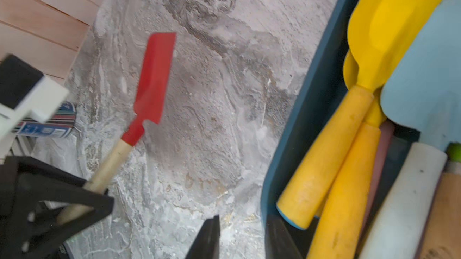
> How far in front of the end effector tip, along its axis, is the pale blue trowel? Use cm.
7.0
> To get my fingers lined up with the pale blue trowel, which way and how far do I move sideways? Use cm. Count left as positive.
-13.3
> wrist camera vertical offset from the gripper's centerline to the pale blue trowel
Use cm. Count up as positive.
2.5
